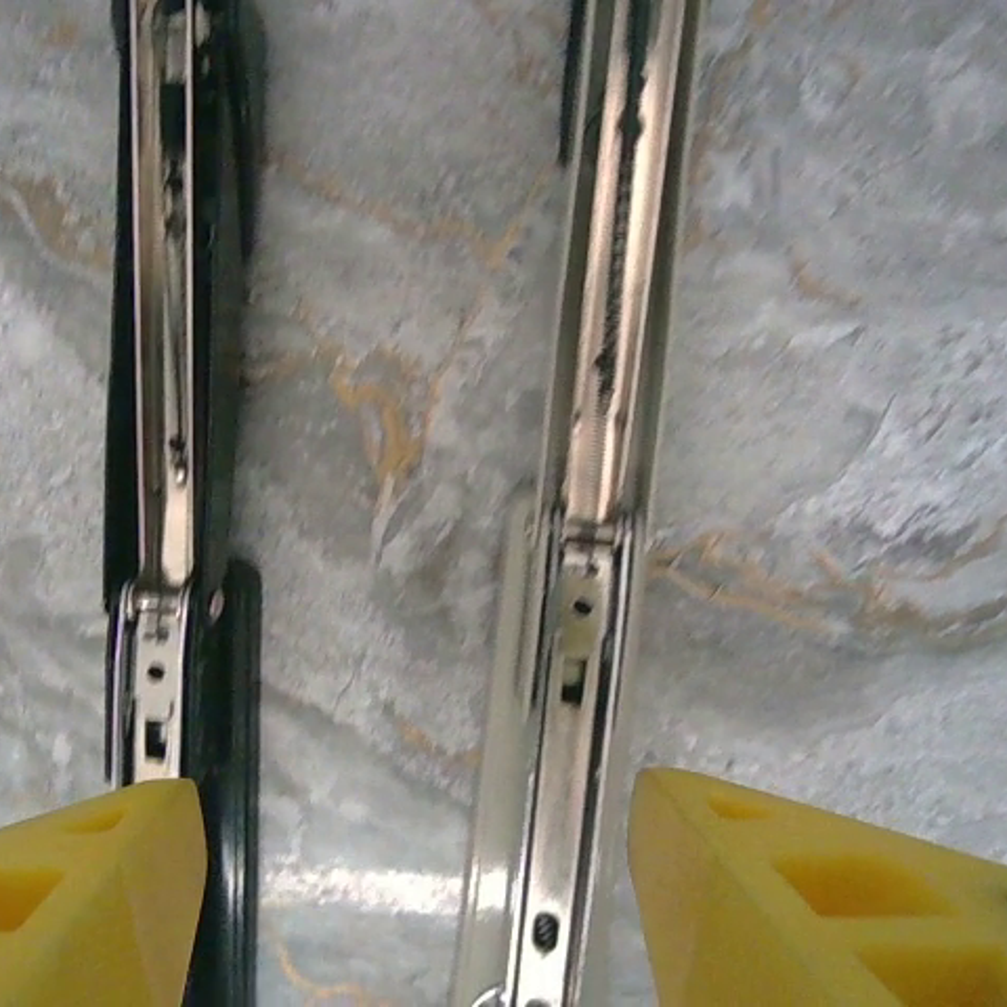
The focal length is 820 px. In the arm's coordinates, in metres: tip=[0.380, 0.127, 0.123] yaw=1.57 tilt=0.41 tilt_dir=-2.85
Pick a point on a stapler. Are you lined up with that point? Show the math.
Stapler: pixel (175, 315)
Going straight down, the gripper lands at: (469, 628)
Offset right in the picture ≈ -0.058 m
Offset up in the picture ≈ 0.073 m
Picture right, in the arm's axes = (cos(yaw), sin(yaw)) = (cos(1.57), sin(1.57)) = (0.001, 1.000)
Picture up, in the arm's axes = (-sin(yaw), cos(yaw)) = (-1.000, 0.001)
Move = offset right · picture right + offset up · picture up = -0.058 · (0.001, 1.000) + 0.073 · (-1.000, 0.001) = (-0.073, -0.058) m
Goal = tip + move = (0.380, 0.127) + (-0.073, -0.058) = (0.307, 0.069) m
Distance to move = √((-0.073)² + (-0.058)²) = 0.093 m
Lined up (within 0.02 m)? 0.093 ≥ 0.02, so no
